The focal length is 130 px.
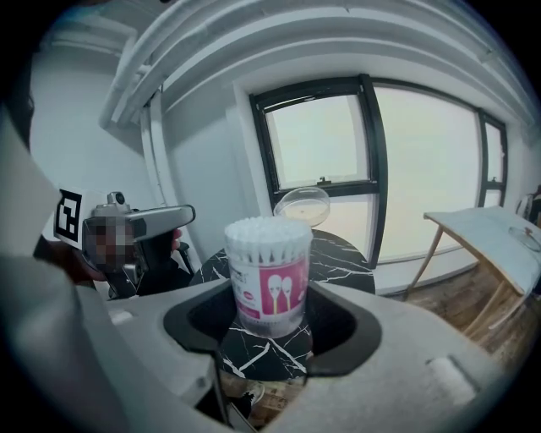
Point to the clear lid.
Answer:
(302,206)

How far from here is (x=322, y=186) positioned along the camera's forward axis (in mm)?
981

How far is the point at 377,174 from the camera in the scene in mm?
791

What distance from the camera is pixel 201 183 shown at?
92.2 centimetres

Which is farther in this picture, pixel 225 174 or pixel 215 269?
pixel 225 174

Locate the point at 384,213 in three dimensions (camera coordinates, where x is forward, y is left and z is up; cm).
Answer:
(84.3, -91.2, 2.6)

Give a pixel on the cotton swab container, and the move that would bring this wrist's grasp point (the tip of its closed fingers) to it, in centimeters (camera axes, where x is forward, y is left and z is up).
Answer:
(270, 271), offset (-4.6, -0.6, 2.6)

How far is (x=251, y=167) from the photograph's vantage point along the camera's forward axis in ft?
2.58

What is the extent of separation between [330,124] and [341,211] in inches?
28.46

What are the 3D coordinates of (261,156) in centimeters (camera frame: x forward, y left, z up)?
(96.2, 8.5, 48.7)

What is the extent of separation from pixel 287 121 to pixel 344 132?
18.09 inches

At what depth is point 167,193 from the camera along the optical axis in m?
0.79

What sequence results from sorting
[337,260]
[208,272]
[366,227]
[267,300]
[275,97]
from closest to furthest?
1. [267,300]
2. [337,260]
3. [208,272]
4. [275,97]
5. [366,227]

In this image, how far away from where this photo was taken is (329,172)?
38.60 inches

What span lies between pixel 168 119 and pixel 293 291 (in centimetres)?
149.9

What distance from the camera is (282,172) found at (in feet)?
3.55

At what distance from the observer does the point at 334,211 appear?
106.0 cm

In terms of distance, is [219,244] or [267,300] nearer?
[267,300]

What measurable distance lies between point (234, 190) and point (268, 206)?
30.6 centimetres
